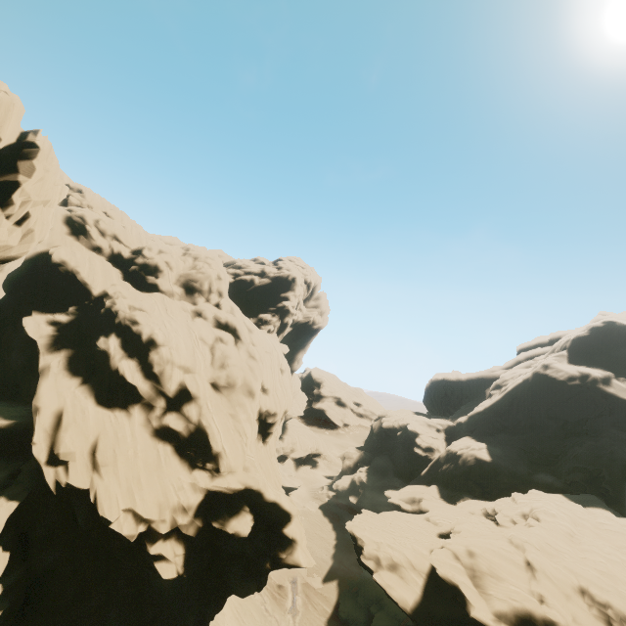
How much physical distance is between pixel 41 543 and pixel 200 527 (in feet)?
30.0

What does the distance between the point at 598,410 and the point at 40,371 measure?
7117 cm

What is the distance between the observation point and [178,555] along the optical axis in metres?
20.8

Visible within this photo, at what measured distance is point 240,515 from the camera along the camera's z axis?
23078mm

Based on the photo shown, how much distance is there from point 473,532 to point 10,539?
38.7 meters

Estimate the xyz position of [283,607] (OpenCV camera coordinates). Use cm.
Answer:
(-388, 3839, 4075)

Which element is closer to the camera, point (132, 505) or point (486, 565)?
point (132, 505)

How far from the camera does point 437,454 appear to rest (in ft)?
194

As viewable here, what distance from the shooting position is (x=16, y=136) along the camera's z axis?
18.9m

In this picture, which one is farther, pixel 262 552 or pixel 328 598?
pixel 328 598

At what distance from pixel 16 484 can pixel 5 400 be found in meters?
10.1

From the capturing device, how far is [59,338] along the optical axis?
92.0 feet

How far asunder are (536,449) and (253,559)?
49468 mm

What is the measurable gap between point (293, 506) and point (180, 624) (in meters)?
10.3

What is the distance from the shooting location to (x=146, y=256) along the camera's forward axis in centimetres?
3962

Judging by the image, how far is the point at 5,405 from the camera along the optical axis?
2477 cm

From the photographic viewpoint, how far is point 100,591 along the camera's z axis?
19.7 m

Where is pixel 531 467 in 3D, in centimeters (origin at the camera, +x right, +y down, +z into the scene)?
(3409, 2402, 4881)

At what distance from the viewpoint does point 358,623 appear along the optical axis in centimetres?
3909

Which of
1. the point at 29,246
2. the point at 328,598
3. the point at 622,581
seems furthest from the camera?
the point at 328,598

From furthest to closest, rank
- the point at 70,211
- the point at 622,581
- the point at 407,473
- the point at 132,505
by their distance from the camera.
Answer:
the point at 407,473 → the point at 70,211 → the point at 622,581 → the point at 132,505

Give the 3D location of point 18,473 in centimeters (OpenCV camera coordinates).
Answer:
(-1955, 1067, 2075)

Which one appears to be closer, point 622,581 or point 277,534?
point 277,534
